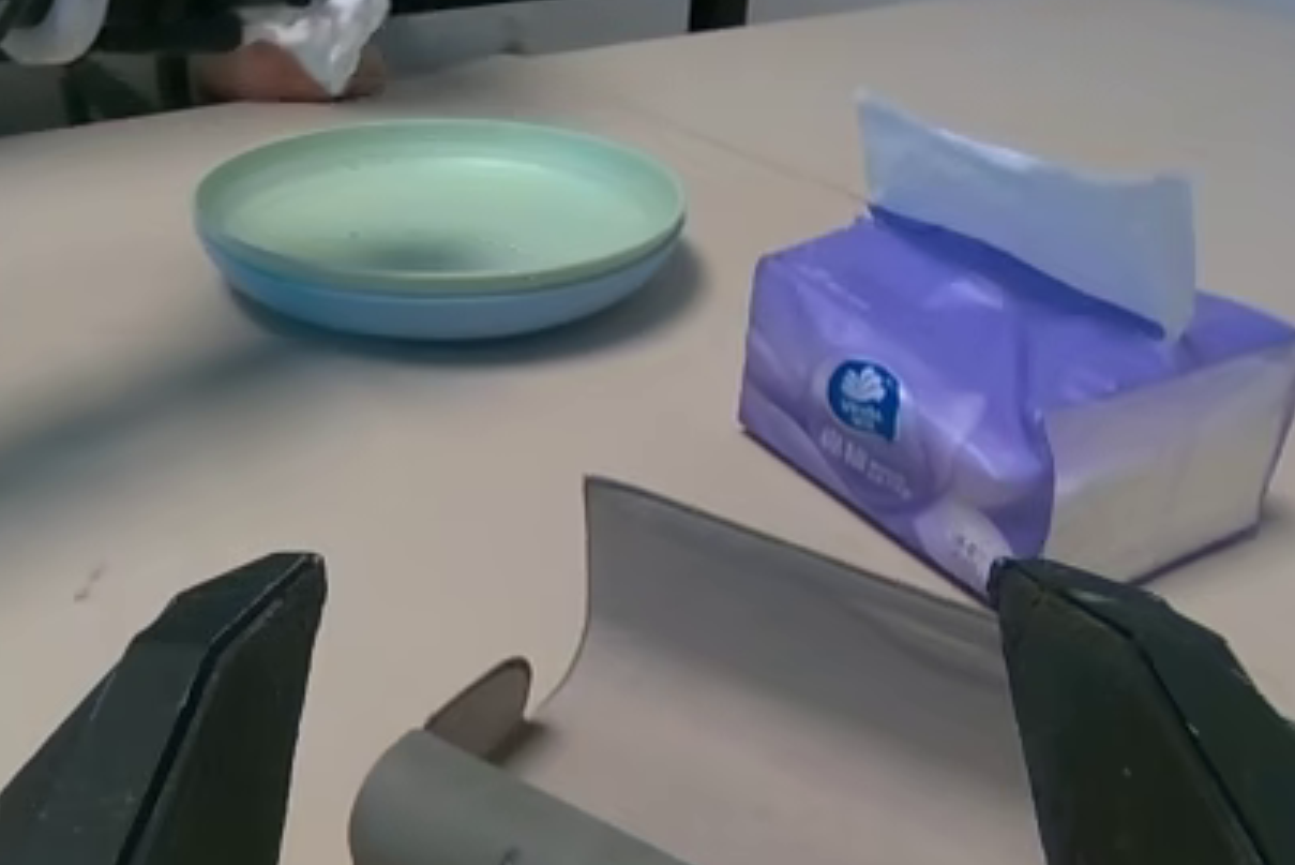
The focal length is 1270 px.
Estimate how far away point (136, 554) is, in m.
0.331
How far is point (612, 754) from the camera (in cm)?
27.1
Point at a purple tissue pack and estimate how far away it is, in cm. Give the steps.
Position in the image: (997, 361)
Endpoints: (753, 301), (1284, 440)
Size in pixels = sqrt((1284 - 753)**2 + (440 - 301)**2) = 549 px
Real size ~ 14.6 cm
Distance = focal length * real size / size in pixels = 1270 * 14.6 / 549 = 33.8 cm
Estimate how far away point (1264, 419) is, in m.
0.330
